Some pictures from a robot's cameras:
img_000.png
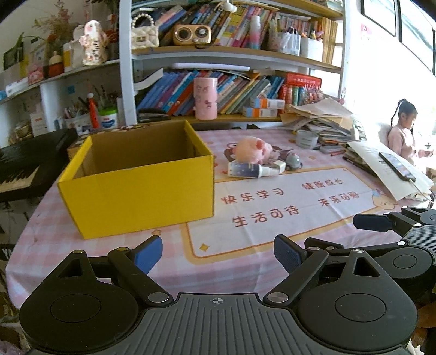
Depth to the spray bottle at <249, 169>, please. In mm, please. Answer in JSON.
{"answer_mm": 443}

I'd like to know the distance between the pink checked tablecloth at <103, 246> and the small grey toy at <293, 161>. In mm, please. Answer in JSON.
{"answer_mm": 454}

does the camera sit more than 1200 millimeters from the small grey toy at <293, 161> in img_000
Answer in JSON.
{"answer": false}

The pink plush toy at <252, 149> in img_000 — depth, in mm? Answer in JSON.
{"answer_mm": 459}

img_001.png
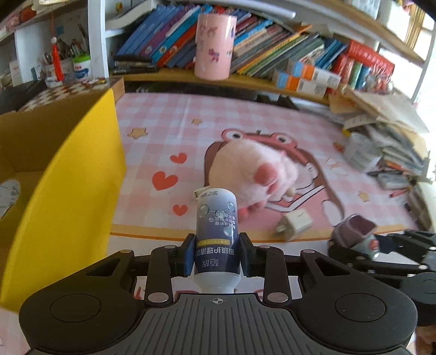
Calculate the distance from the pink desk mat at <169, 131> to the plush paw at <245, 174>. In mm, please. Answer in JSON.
{"answer_mm": 198}

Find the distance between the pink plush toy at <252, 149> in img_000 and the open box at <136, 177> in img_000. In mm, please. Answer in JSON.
{"answer_mm": 284}

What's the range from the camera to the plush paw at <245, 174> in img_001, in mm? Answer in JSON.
{"answer_mm": 183}

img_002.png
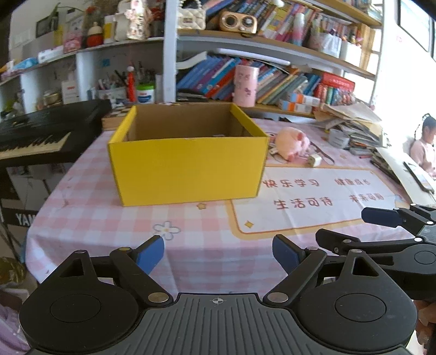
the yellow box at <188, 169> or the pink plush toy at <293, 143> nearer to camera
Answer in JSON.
{"answer": "yellow box"}

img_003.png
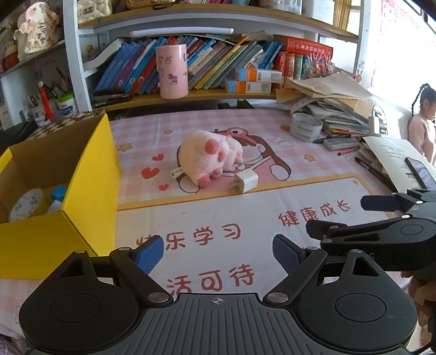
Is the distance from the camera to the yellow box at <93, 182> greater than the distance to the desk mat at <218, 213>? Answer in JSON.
{"answer": false}

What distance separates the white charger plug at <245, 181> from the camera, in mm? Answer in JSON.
{"answer_mm": 294}

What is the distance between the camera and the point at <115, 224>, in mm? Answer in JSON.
{"answer_mm": 256}

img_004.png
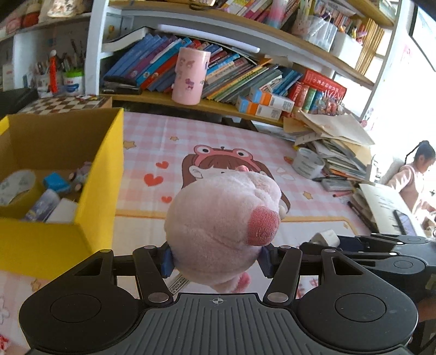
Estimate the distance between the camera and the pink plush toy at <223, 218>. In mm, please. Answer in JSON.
{"answer_mm": 101}

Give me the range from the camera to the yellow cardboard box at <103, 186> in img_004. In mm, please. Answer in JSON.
{"answer_mm": 186}

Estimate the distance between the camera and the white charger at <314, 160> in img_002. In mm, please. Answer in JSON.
{"answer_mm": 461}

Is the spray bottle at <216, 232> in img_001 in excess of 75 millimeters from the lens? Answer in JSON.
{"answer": true}

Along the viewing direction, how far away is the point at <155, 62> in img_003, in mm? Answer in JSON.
{"answer_mm": 515}

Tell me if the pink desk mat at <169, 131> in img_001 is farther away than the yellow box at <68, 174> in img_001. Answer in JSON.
{"answer": true}

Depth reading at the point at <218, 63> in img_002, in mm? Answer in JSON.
{"answer_mm": 688}

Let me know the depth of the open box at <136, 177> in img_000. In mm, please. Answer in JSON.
{"answer_mm": 259}

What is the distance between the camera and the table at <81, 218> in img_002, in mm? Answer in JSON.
{"answer_mm": 277}

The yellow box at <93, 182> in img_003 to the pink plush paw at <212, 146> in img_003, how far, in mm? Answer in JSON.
{"answer_mm": 163}

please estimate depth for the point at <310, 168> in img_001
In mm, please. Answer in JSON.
{"answer_mm": 306}

